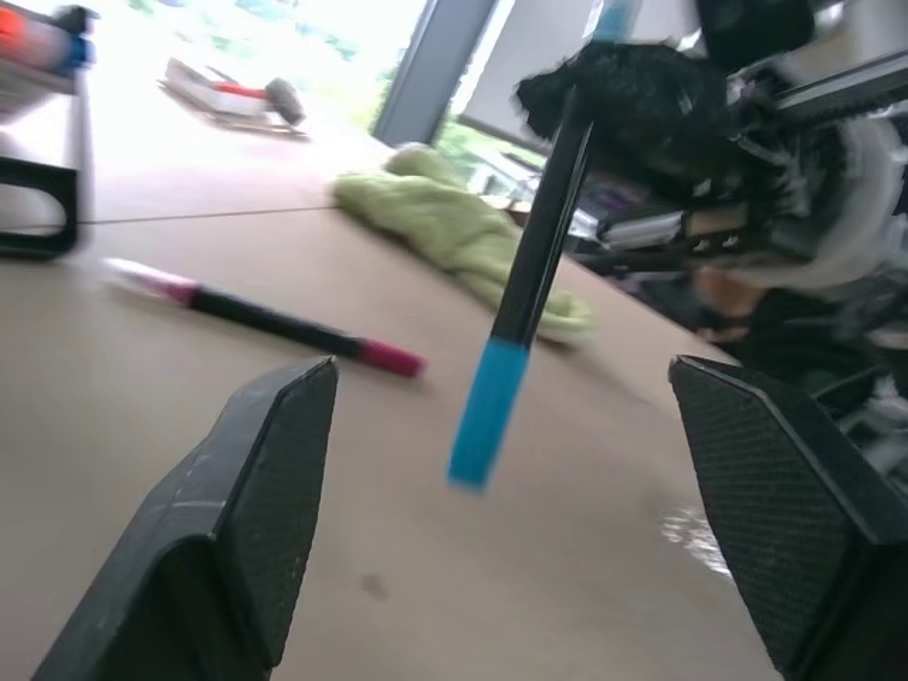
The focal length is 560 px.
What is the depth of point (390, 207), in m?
0.41
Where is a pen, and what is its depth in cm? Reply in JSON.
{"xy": [178, 290], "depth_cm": 23.4}
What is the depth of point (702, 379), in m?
0.09
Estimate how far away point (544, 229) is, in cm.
12.0
